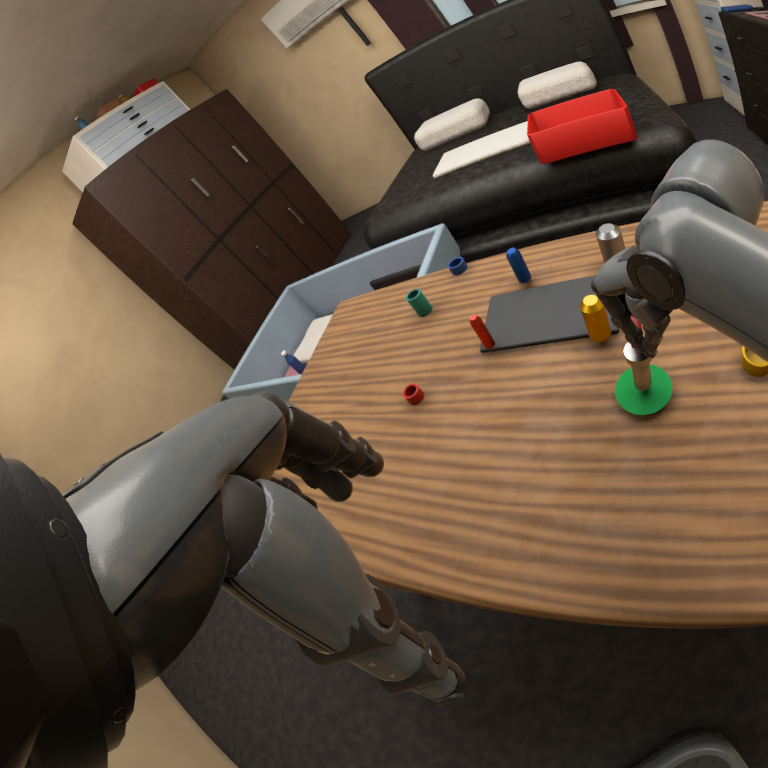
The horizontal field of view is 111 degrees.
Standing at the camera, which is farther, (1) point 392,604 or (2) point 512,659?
(2) point 512,659

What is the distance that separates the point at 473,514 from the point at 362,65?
3.839m

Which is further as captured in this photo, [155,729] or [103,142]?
[103,142]

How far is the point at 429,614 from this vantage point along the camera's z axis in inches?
46.43

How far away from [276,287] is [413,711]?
299.9 centimetres

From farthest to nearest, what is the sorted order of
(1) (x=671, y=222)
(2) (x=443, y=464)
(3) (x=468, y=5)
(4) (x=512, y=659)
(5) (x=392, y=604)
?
(3) (x=468, y=5) > (4) (x=512, y=659) > (2) (x=443, y=464) > (1) (x=671, y=222) > (5) (x=392, y=604)

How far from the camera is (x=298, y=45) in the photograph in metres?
2.692

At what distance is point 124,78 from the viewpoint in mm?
2103

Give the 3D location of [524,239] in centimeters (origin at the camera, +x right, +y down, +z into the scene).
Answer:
(70.2, -72.2, 180.0)

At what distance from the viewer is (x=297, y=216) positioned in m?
3.293

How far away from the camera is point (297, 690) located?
4.002 ft

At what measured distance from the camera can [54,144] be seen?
6.605 ft

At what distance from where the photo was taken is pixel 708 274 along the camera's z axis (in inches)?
6.04

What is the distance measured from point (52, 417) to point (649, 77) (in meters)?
5.308

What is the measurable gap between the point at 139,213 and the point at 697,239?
296.4 centimetres

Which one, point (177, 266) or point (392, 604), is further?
point (177, 266)

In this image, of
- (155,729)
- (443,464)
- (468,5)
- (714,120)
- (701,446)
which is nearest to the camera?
(701,446)

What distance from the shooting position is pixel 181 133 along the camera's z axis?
2405 mm

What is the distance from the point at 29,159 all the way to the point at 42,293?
1128mm

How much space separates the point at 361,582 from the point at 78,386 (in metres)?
3.180

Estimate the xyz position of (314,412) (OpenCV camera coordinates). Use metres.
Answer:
(-0.152, 0.062, 0.856)

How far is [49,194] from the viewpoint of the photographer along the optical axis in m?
2.081

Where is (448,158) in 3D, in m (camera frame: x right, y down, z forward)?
(0.392, -1.372, 2.115)
